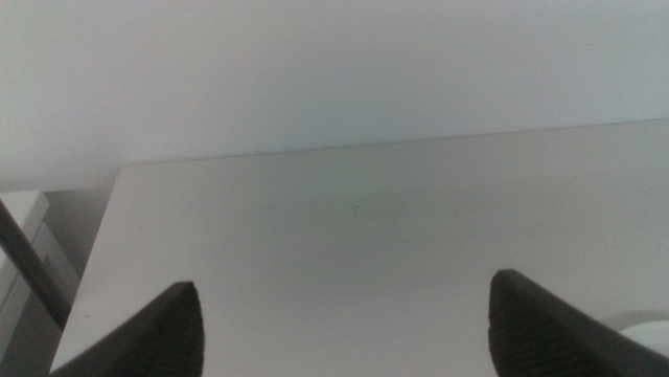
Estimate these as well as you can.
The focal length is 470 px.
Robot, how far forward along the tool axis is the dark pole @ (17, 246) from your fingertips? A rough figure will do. 26 centimeters
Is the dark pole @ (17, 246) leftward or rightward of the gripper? Left
